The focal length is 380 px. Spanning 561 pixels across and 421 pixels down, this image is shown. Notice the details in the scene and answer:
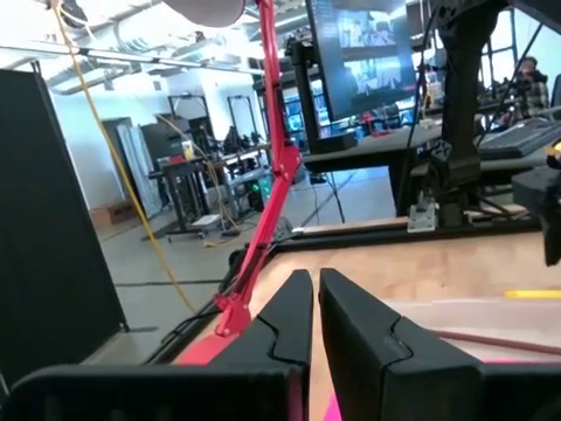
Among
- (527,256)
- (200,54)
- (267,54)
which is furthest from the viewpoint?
(200,54)

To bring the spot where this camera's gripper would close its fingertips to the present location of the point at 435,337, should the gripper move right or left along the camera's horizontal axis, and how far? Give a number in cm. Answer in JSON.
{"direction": "right", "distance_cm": 1.8}

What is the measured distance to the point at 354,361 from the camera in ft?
0.248

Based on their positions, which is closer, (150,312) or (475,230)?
(475,230)

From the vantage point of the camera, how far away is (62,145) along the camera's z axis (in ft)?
7.958

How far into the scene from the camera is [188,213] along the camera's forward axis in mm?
4772

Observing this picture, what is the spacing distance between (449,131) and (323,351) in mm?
429

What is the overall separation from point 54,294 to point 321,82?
6.526 ft

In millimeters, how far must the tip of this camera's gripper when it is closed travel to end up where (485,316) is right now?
420

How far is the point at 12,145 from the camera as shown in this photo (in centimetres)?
209.5

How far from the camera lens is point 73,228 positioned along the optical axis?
7.877ft

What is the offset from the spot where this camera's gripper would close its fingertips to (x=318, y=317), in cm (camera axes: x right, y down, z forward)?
(4.4, 13.0, 42.0)

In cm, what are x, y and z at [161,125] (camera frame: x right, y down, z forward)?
(-151.5, -108.1, 481.2)

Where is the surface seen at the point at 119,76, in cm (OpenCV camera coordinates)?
(-212.9, -177.2, 497.2)

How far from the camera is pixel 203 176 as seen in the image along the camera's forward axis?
473.1 cm

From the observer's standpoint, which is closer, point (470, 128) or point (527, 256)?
point (527, 256)

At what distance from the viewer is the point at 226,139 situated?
4849 mm

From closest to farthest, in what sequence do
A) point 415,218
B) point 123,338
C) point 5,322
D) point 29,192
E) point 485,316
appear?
point 485,316 → point 415,218 → point 5,322 → point 29,192 → point 123,338

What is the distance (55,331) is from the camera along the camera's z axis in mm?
2163

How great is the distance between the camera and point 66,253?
91.50 inches

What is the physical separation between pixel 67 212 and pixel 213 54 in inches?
137.21

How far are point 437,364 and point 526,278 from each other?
546 mm

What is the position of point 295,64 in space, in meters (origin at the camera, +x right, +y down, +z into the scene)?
(0.050, -0.509, 1.327)

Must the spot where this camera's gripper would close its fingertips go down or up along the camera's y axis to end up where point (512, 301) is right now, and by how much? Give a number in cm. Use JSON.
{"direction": "down", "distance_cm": 9.1}

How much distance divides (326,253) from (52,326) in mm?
2058

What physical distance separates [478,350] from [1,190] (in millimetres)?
2355

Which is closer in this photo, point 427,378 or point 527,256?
point 427,378
